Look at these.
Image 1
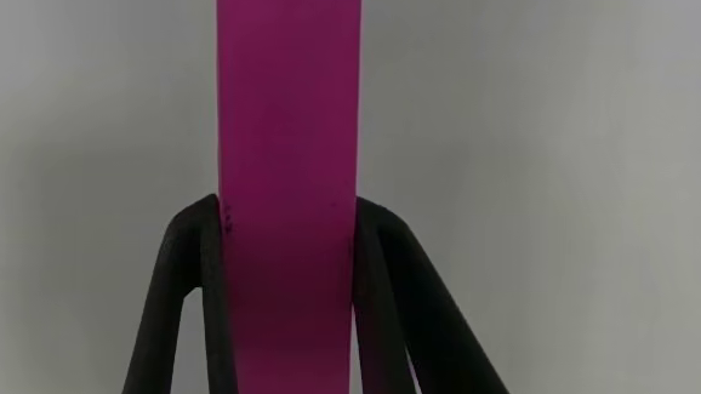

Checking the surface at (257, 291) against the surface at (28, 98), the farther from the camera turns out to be the surface at (28, 98).
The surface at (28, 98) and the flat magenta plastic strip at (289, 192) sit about seven centimetres from each other.
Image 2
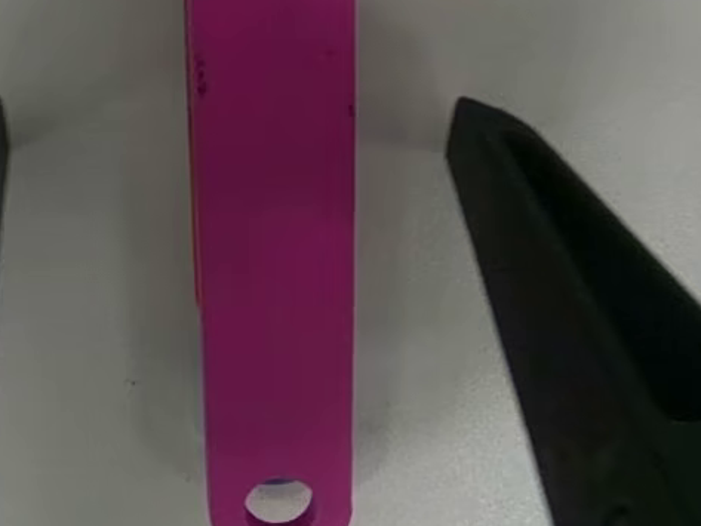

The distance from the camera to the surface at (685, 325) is ten centimetres.
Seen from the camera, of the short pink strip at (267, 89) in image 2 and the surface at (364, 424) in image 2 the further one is the surface at (364, 424) in image 2.
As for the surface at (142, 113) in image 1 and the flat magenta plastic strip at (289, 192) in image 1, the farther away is the surface at (142, 113) in image 1.
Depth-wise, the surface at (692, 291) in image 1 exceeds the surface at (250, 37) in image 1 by five centimetres.
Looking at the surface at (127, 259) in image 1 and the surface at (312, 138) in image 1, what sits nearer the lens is the surface at (312, 138) in image 1.
